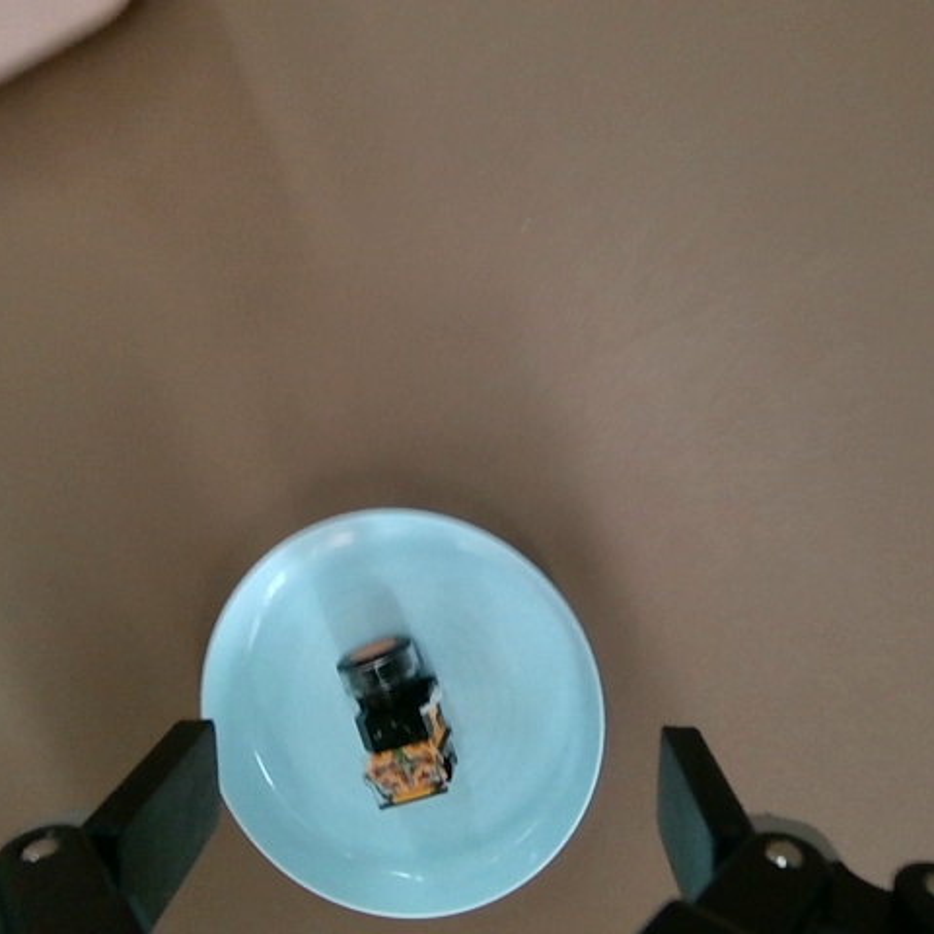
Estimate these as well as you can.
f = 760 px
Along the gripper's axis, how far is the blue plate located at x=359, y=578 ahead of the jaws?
0.189m.
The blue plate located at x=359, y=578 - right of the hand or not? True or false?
False.
